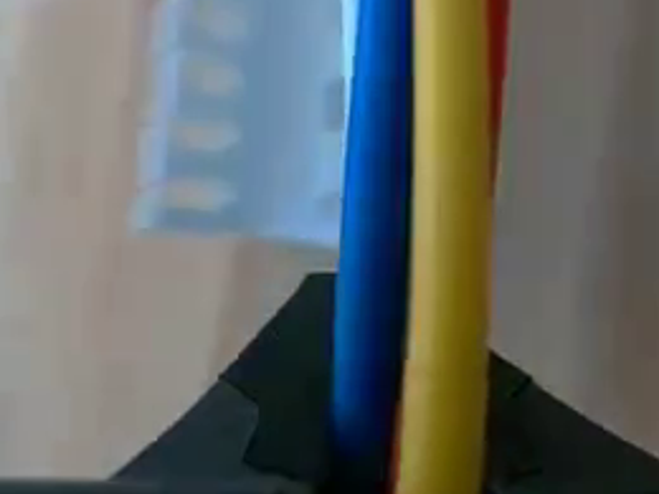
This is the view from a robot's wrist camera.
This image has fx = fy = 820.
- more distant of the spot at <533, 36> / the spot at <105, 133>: the spot at <105, 133>
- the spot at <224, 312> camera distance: 217 millimetres
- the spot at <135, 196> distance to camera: 227 millimetres
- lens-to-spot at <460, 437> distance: 58 millimetres
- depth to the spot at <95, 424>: 233 millimetres
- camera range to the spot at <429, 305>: 59 millimetres
